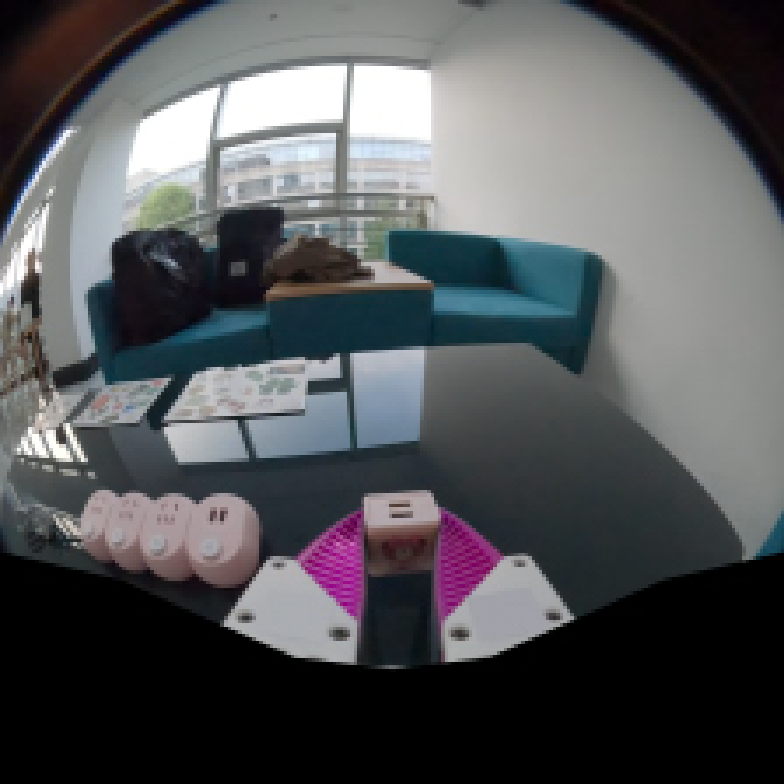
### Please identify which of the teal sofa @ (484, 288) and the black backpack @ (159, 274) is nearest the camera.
the black backpack

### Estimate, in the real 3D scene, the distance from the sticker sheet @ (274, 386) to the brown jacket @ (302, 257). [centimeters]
55.3 centimeters

